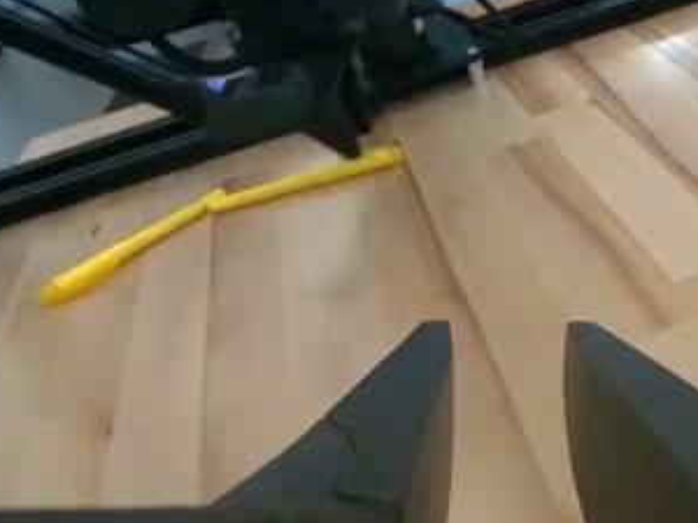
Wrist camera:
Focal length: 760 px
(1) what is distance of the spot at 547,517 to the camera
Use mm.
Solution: ~269 mm
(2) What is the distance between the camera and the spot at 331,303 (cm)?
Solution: ~41.0 cm
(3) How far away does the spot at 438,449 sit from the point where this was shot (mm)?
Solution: ~77 mm
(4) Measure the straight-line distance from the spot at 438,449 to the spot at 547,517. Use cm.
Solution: ~21.5 cm
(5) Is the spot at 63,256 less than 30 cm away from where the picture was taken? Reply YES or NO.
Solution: NO
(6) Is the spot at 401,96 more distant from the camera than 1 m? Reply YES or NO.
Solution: NO
